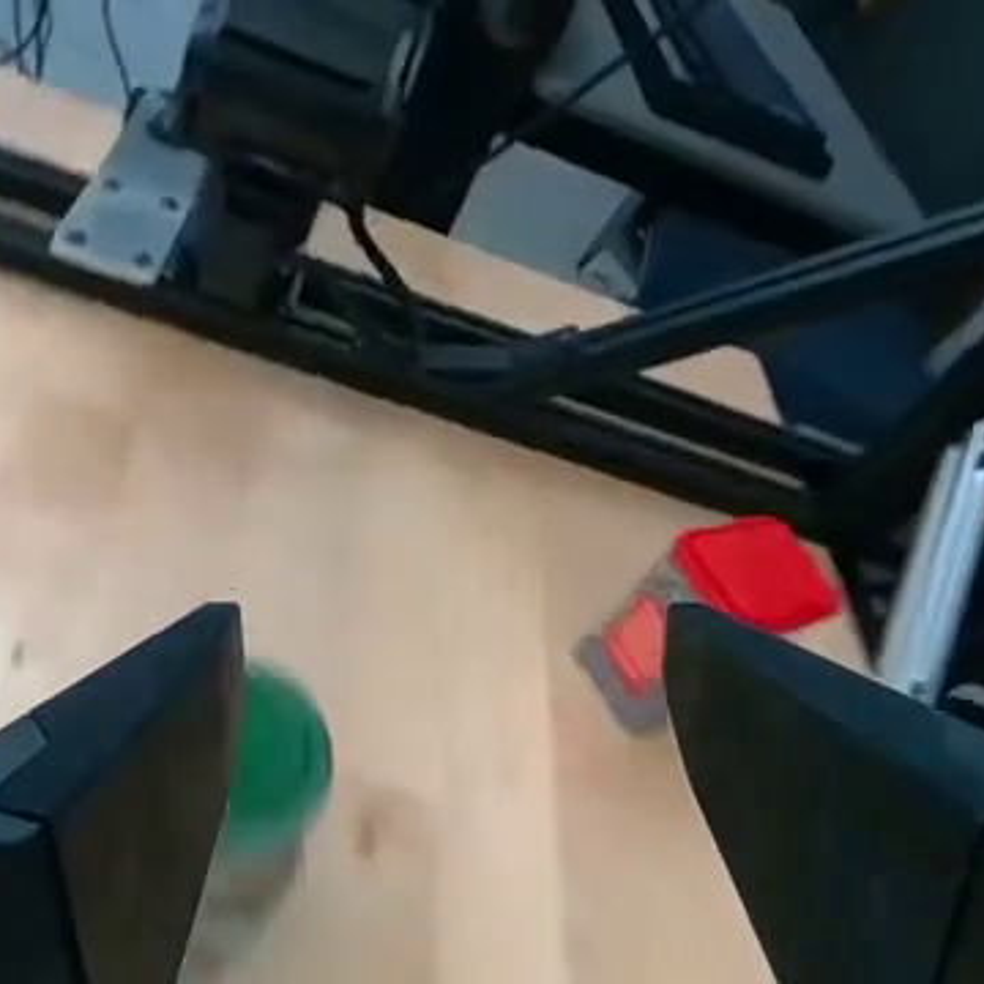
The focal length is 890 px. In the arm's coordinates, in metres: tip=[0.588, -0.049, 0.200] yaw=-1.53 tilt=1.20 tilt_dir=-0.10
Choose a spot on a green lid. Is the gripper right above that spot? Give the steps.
Green lid: pixel (280, 791)
Spot straight below the gripper: below the image
Gap right in the image: about 0.000 m
Gap up in the image: about 0.024 m
Image right, in the arm's axes = (cos(yaw), sin(yaw)) = (cos(-1.53), sin(-1.53)) = (0.041, -0.999)
Image up, in the arm's axes = (-sin(yaw), cos(yaw)) = (0.999, 0.041)
Move = gap right * image right + gap up * image up = 0.000 * (0.041, -0.999) + 0.024 * (0.999, 0.041) = (0.024, 0.001) m
Target = tip + move = (0.588, -0.049) + (0.024, 0.001) = (0.612, -0.048) m
Length of the move = sqrt(0.024^2 + 0.001^2) = 0.024 m
Lined up (within 0.02 m)? 0.024 >= 0.02, so no
